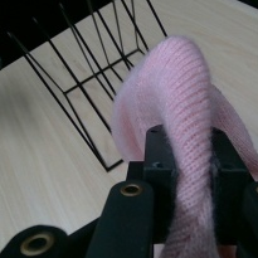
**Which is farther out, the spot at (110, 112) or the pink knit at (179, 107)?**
The spot at (110, 112)

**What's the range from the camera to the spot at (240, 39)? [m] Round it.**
0.43 meters

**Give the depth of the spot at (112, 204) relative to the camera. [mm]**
67 millimeters

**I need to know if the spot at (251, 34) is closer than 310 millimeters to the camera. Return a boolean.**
False

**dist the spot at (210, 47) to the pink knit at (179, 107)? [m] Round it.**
0.39 meters

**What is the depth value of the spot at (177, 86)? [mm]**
88 millimeters

